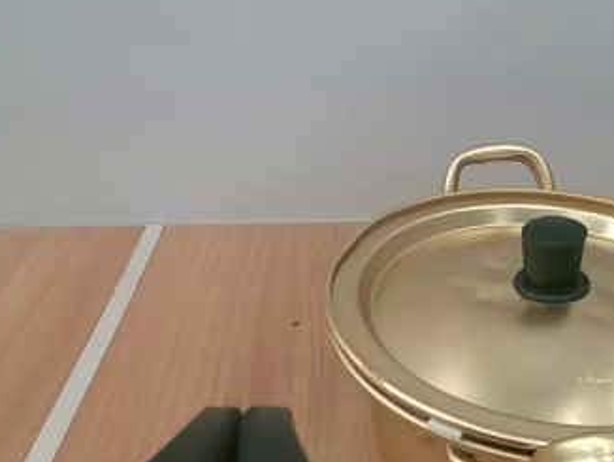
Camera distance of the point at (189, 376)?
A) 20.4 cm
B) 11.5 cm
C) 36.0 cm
C

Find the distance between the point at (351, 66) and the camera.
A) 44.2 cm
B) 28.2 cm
A

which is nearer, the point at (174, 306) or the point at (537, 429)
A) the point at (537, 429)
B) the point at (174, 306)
A

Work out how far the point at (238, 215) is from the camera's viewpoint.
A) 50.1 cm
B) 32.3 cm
A

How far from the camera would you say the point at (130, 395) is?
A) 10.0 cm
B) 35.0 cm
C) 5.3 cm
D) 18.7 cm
B

